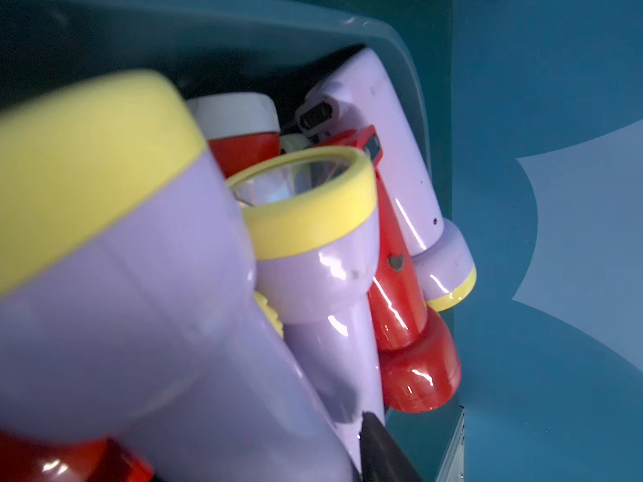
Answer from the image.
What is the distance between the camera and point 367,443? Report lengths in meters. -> Roughly 0.080 m.
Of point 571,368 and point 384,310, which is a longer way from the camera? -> Point 571,368 is further.
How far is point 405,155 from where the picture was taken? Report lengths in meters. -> 0.136 m.
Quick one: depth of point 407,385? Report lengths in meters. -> Depth: 0.127 m.
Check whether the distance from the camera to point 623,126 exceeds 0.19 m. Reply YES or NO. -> YES
